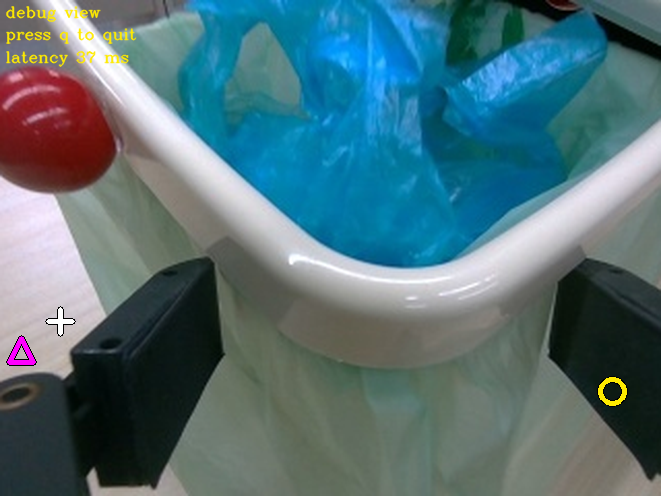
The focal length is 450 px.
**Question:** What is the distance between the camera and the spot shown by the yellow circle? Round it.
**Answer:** 8 centimeters

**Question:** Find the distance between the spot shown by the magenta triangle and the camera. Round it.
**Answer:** 24 centimeters

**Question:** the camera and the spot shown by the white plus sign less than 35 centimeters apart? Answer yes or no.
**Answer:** yes

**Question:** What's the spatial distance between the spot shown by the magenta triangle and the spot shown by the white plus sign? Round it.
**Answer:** 2 centimeters

